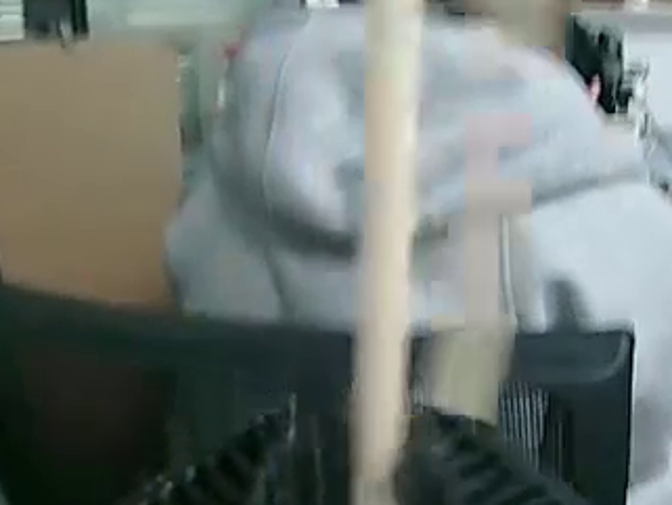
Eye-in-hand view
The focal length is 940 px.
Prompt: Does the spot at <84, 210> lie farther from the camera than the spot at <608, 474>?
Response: Yes.

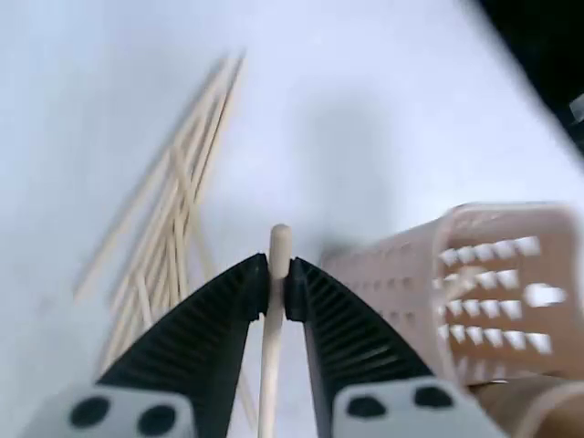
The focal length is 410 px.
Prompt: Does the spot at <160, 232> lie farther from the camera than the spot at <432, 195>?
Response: No.

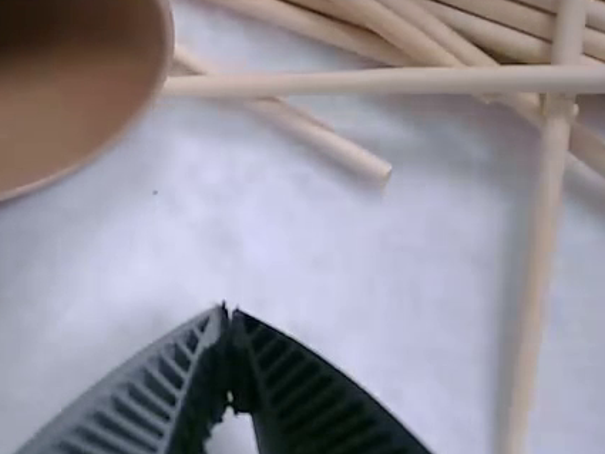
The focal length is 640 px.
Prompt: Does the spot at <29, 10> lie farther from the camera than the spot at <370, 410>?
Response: Yes.

